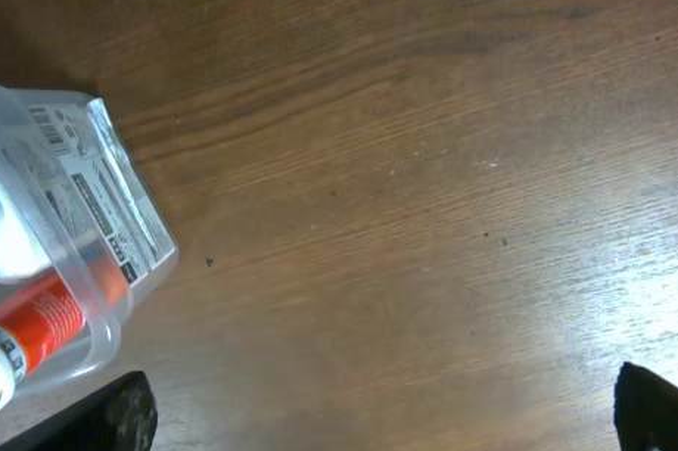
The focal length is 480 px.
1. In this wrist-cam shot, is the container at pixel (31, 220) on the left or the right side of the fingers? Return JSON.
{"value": "left"}
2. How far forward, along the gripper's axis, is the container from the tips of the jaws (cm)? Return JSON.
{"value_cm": 9.2}
